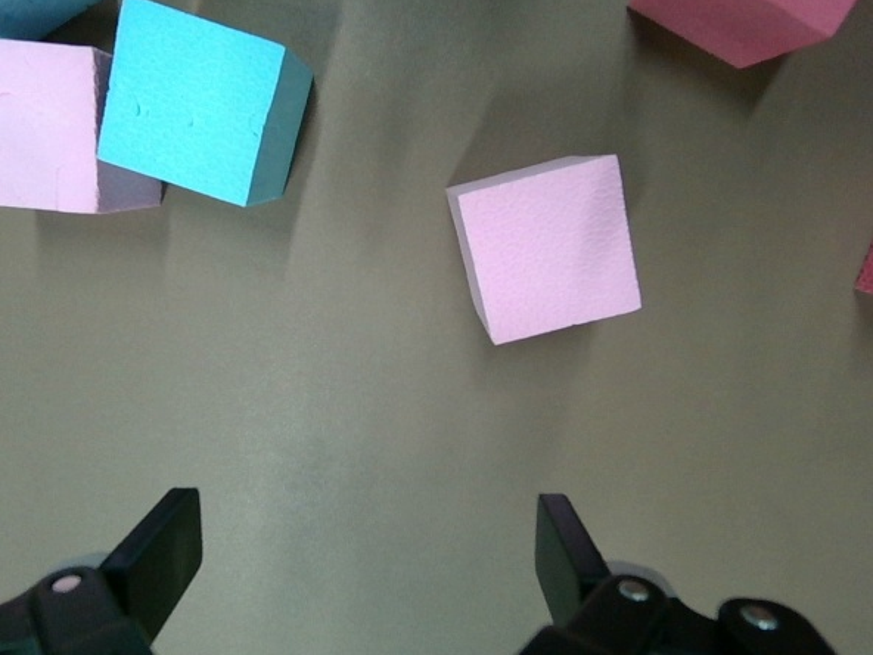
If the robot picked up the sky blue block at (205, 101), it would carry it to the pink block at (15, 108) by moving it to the left in the frame.
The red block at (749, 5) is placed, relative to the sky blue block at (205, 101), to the right in this shot.
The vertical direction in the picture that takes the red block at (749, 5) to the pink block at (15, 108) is down.
